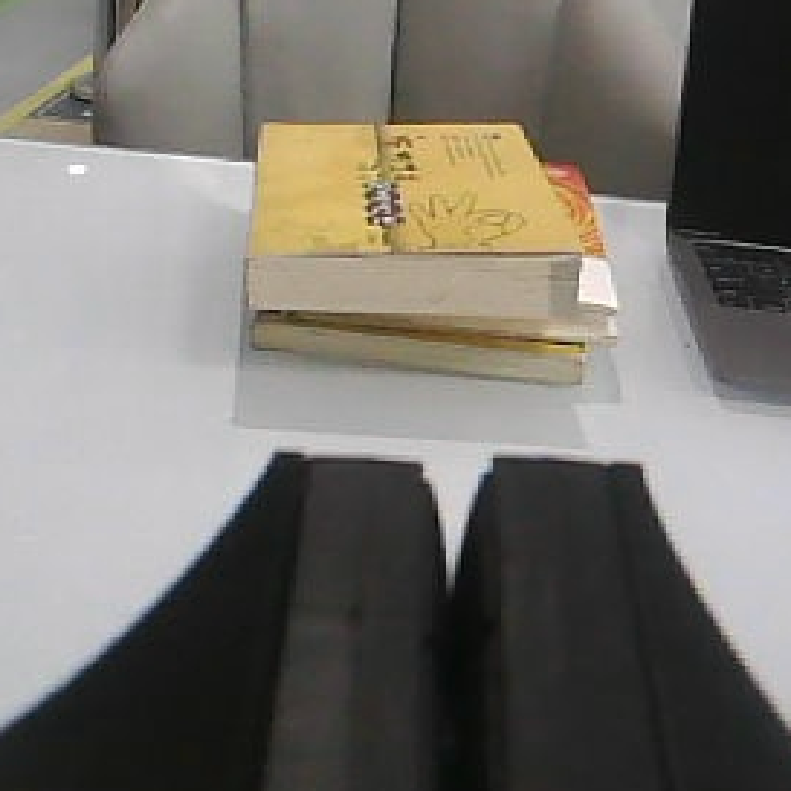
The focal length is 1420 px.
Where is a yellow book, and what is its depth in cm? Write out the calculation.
Location: (381, 215)
Endpoints: (252, 212), (573, 223)
Span in the image = √((573 - 252)² + (223 - 212)²) = 321 px
True span ≈ 14.4 cm
Depth = focal length × true span / span in the image = 1420 × 14.4 / 321 = 63.7 cm
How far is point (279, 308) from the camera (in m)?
0.596
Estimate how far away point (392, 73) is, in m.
1.196
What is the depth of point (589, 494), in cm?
10.9
